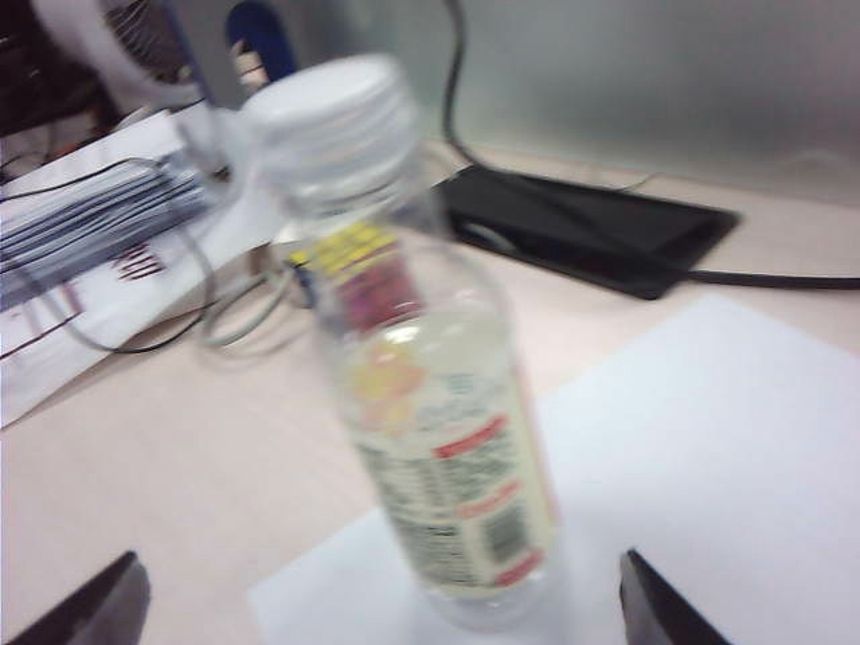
The distance separating the white sheet seen at [706, 449] from the fingertips is 23cm.
